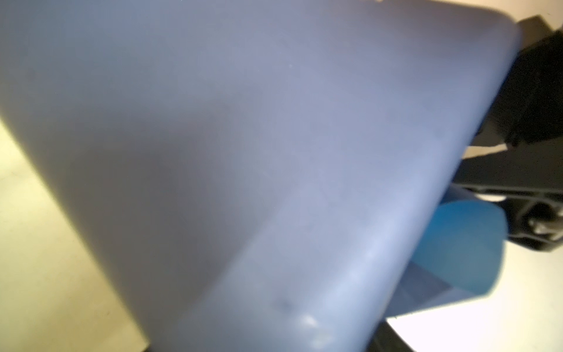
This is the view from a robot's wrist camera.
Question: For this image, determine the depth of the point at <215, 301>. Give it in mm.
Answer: 64

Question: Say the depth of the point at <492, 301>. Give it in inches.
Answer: 4.7

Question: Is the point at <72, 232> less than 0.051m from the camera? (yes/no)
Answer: no

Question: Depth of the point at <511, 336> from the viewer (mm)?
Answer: 113

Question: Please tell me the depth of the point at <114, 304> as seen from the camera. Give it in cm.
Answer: 10.5

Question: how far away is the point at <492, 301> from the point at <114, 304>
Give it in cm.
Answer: 21.7

